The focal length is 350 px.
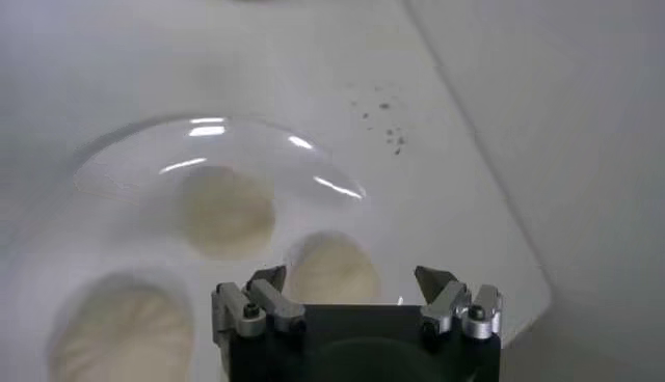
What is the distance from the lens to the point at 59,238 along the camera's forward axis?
0.805 feet

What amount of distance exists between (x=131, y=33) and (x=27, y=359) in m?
0.299

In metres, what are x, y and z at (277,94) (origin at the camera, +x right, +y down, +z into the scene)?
(-0.069, -0.117, 0.404)

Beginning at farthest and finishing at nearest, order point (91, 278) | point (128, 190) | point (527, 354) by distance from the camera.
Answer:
point (527, 354)
point (128, 190)
point (91, 278)

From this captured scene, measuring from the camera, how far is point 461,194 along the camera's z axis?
1.595ft

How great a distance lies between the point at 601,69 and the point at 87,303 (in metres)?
0.552

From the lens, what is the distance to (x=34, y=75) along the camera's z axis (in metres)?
0.295

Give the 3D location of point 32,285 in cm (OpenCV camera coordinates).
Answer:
(-20.4, 6.1, 22.9)

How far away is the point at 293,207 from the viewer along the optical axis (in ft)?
1.153

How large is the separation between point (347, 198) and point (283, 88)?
0.154 metres

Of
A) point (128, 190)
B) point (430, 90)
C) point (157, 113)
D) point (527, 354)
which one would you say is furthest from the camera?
point (430, 90)

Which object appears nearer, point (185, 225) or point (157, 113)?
point (185, 225)

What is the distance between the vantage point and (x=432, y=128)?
1.668ft

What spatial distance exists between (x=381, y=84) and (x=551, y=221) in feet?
1.009

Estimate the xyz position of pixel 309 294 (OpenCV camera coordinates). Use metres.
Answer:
(-0.026, 0.095, 0.329)

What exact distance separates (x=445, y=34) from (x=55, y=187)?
0.546 meters

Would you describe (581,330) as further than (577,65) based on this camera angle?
Yes

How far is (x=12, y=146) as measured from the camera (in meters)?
0.270

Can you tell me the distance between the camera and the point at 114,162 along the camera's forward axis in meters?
0.278

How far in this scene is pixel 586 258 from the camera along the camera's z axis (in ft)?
1.488

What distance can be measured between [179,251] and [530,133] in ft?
1.521

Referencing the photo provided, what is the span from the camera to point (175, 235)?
0.956 ft

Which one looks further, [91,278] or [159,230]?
[159,230]
